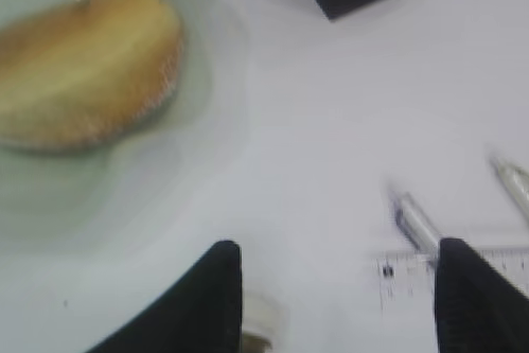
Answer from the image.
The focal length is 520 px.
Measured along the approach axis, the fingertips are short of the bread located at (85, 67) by 11.5 centimeters.
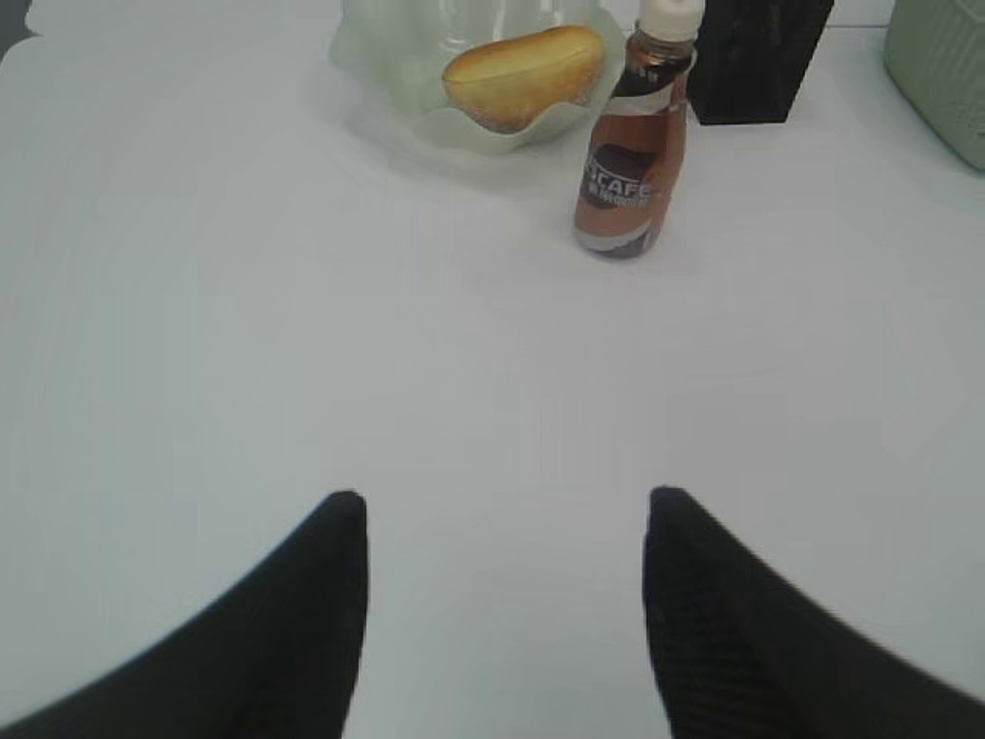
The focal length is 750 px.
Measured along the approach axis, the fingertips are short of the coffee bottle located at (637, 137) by 34.2 centimeters.
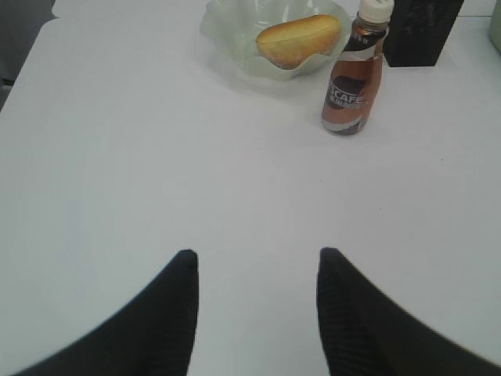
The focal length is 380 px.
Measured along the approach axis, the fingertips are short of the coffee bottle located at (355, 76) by 33.4 centimeters.
